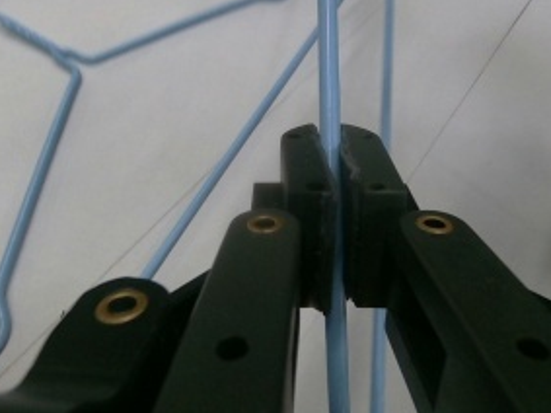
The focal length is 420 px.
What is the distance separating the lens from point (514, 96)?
302 millimetres

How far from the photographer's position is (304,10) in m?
0.304

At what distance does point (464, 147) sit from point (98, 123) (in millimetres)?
226

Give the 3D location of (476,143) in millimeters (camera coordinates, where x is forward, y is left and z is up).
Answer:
(276, -135, 43)

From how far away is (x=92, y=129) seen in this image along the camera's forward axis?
0.766 feet

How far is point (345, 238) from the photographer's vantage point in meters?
0.094

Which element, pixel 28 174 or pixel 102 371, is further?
pixel 28 174

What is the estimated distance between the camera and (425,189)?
253 mm

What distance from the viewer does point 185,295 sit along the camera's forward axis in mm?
74

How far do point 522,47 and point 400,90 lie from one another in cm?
13.1

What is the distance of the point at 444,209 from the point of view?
249 millimetres

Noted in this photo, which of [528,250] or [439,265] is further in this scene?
[528,250]

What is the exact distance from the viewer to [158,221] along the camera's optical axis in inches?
8.55

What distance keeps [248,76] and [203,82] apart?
29 mm

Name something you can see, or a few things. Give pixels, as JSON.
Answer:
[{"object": "held hanger", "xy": [328, 65]}]

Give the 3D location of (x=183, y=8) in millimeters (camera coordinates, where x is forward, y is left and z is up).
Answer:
(285, 61, 133)

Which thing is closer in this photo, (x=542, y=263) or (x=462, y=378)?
(x=462, y=378)

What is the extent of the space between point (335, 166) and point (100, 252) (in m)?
0.143
